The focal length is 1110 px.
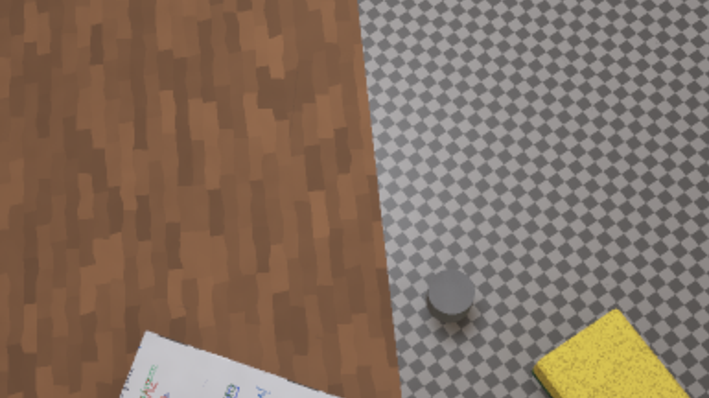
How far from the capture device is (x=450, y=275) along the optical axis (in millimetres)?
703

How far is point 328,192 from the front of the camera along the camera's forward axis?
0.75 m

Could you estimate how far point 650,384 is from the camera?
675 mm

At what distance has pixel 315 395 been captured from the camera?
2.240ft

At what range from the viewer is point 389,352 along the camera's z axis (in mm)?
711

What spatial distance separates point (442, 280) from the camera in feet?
2.30
